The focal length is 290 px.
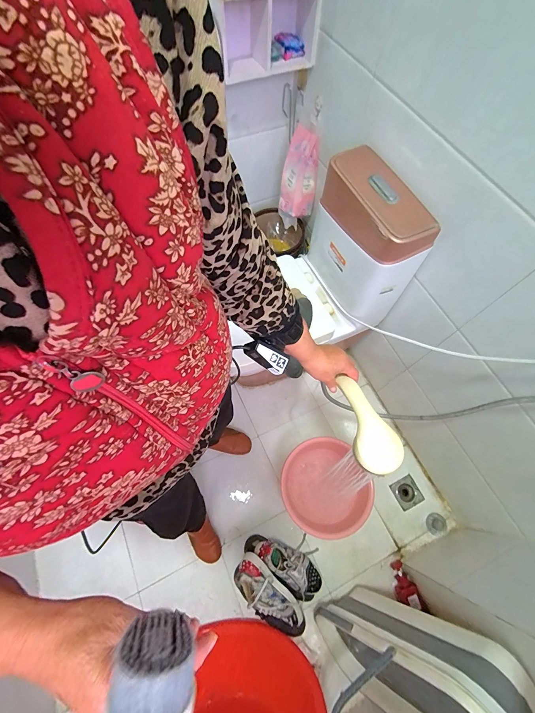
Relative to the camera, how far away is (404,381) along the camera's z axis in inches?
43.94

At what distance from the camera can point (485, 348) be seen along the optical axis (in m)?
0.734

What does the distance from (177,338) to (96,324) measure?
57 mm

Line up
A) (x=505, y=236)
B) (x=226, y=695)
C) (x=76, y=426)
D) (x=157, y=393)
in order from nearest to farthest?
(x=76, y=426) → (x=157, y=393) → (x=505, y=236) → (x=226, y=695)

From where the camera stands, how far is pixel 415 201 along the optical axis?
73.8 cm

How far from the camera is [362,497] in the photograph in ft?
3.537

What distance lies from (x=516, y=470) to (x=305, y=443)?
637mm

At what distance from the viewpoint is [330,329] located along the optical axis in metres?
0.993

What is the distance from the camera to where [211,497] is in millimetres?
1151

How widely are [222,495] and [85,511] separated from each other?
1.043 meters

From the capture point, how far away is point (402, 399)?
1142mm

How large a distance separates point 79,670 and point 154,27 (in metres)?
0.378

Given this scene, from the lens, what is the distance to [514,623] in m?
0.604

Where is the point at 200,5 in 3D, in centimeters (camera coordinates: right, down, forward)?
(-3.1, -16.2, 13.5)

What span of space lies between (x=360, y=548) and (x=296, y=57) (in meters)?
1.701

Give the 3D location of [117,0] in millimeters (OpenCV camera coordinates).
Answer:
(-57, -136, 111)

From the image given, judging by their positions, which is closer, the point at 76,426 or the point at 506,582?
the point at 76,426

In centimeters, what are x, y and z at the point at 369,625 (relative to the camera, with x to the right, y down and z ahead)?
(27.8, 73.6, 79.7)

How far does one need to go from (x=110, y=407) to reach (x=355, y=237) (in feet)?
2.573

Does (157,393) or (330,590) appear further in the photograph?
(330,590)

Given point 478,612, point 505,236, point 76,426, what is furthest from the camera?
point 478,612

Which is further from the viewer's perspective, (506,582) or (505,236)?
(506,582)

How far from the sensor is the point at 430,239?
704mm
